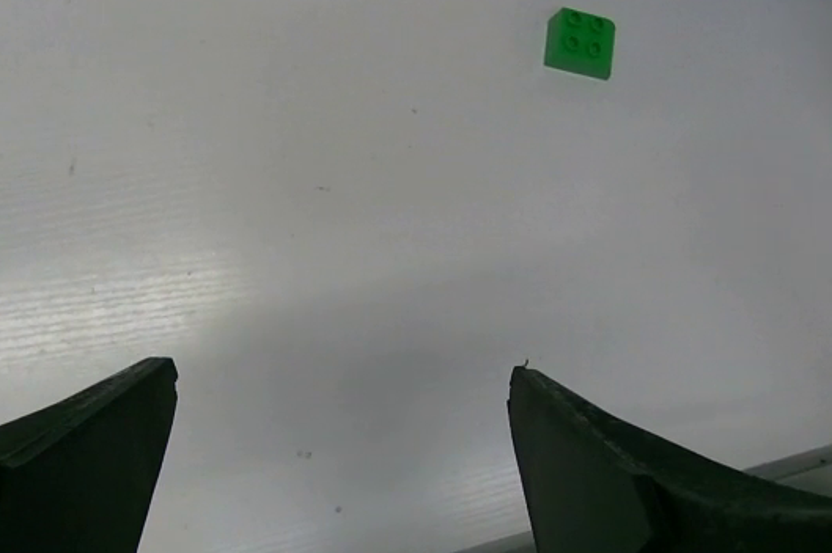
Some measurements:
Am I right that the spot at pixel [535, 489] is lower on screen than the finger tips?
Yes.
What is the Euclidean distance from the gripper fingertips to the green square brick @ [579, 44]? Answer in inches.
I estimate 13.3 inches.
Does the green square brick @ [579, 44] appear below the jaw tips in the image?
No.
